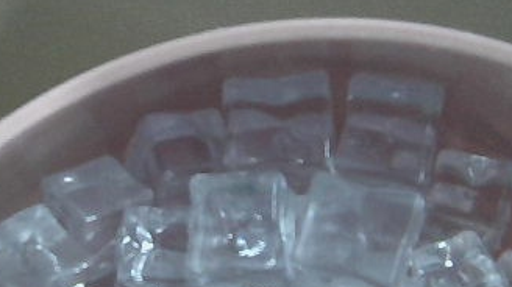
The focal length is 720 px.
Q: Teleop here, how wide is the ice @ x=361, y=228 so I can set the jaws (mm)?
A: 26mm.
Q: Estimate the camera's range to the ice @ x=361, y=228. I need it in mm.
A: 161mm.
